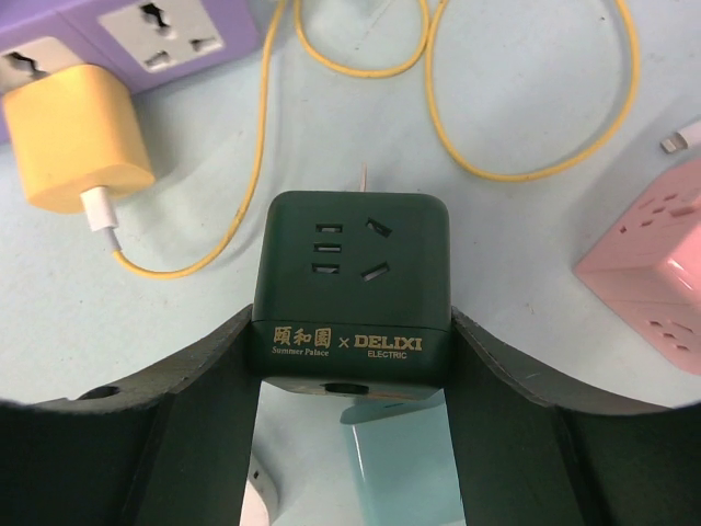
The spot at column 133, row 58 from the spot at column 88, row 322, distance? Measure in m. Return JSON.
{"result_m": 0.113}

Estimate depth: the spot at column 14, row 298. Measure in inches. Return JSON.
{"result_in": 7.6}

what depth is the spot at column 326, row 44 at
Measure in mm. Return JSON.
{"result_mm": 189}

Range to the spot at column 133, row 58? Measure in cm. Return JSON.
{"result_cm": 16.1}

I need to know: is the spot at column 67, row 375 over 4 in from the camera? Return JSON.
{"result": true}

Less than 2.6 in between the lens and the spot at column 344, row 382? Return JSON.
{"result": false}

